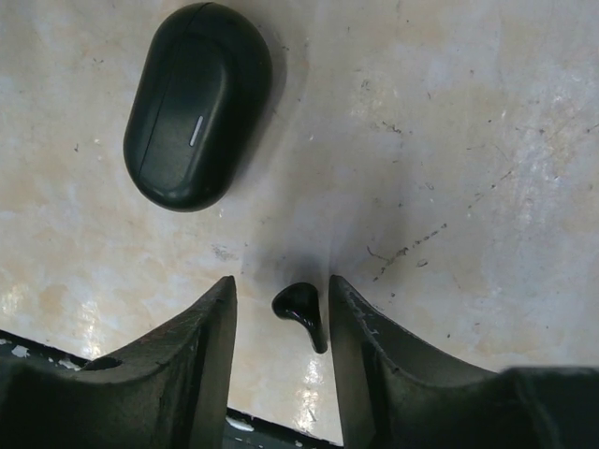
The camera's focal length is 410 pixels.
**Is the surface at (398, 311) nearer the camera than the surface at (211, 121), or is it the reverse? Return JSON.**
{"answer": "surface at (211, 121)"}

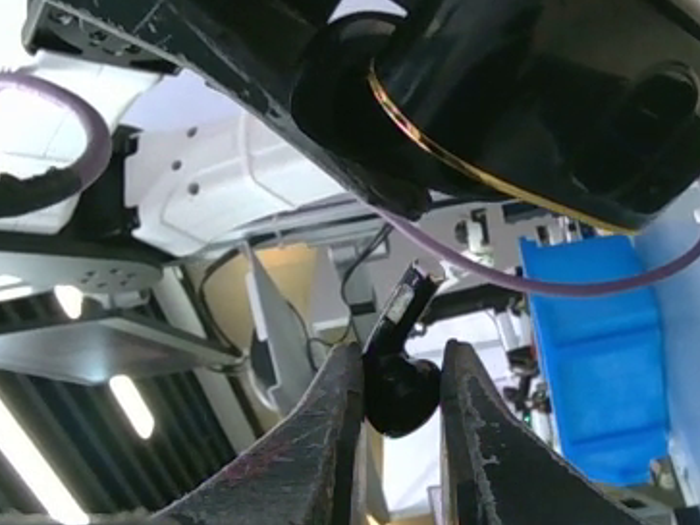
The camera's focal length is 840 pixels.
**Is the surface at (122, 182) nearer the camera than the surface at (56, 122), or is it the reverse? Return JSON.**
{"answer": "surface at (56, 122)"}

